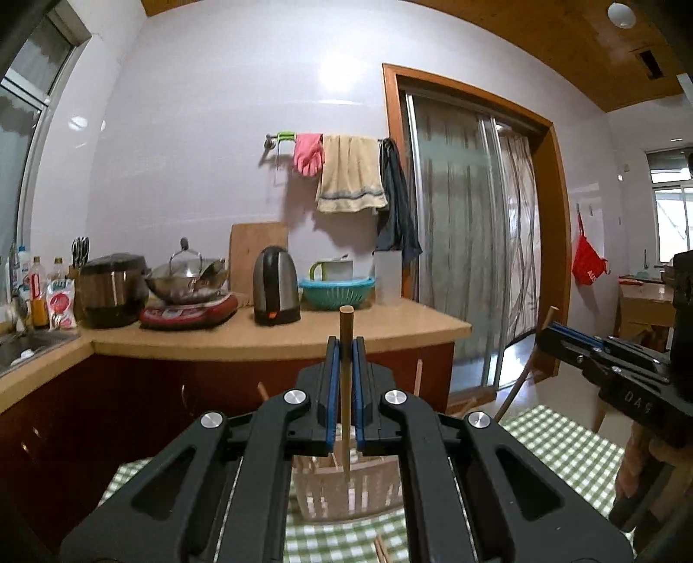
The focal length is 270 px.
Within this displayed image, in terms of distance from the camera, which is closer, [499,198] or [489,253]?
[499,198]

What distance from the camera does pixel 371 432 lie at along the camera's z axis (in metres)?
0.07

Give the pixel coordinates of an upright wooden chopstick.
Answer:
(345,415)

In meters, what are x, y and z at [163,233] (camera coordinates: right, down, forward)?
(-0.866, -0.218, 1.039)

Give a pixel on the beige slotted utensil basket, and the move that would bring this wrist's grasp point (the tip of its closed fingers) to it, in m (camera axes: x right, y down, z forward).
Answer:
(373, 494), offset (0.039, 0.266, 0.152)

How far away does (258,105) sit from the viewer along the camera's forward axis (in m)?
1.07

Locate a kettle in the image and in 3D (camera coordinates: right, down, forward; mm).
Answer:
(276, 286), at (-201, 19, 761)

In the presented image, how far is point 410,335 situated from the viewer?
2.188 feet

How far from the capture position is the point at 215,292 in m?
0.84

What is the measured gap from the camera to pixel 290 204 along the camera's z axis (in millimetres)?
1153

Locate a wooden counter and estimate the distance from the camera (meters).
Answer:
[277,338], 0.660 meters

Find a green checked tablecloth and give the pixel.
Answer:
(555, 437)

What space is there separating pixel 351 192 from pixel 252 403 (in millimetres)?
892

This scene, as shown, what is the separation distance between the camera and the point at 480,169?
1603mm

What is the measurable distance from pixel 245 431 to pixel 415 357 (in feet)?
2.25

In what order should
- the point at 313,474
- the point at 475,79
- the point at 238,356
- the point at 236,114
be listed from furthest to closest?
the point at 475,79
the point at 236,114
the point at 238,356
the point at 313,474

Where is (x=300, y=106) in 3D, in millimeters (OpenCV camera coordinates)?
(-223, -860, 1115)

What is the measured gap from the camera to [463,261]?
64.31 inches

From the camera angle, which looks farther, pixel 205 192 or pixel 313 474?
pixel 205 192

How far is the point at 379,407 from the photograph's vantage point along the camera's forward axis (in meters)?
0.08

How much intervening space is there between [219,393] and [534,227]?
2.32m

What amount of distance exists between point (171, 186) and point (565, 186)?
8.496ft
